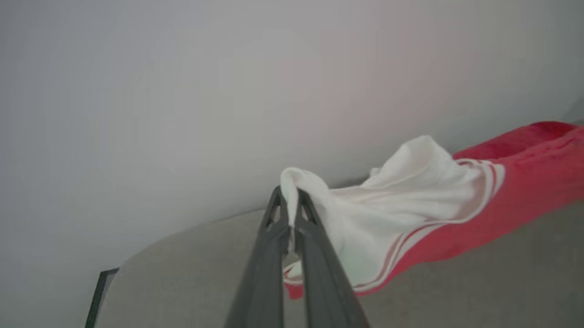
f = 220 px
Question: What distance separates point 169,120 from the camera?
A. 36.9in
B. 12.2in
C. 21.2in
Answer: B

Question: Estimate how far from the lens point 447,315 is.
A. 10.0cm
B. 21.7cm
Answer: B

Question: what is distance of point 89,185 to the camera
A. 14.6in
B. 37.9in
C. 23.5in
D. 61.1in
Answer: A

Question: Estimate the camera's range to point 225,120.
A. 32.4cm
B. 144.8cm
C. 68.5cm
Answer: A

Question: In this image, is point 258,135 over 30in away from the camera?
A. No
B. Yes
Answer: A

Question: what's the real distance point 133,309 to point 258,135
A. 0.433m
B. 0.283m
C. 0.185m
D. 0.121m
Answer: B

